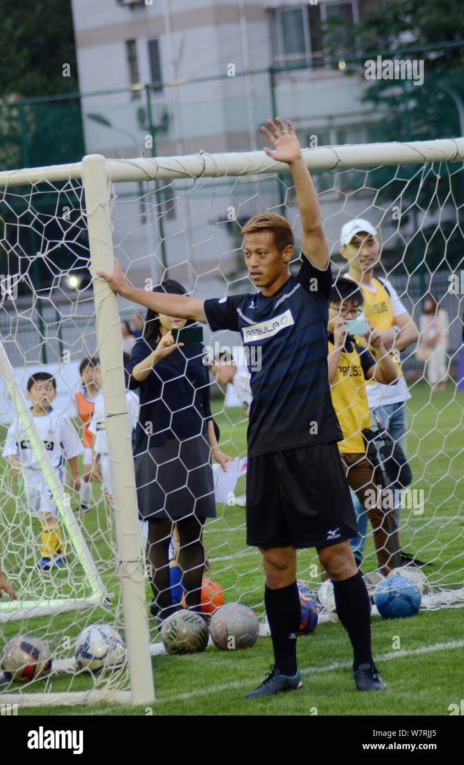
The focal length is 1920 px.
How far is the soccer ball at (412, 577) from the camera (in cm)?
1036.7
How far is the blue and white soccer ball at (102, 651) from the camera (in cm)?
870.3
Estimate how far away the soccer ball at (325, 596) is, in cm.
1020.3
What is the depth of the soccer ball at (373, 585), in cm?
1040.6
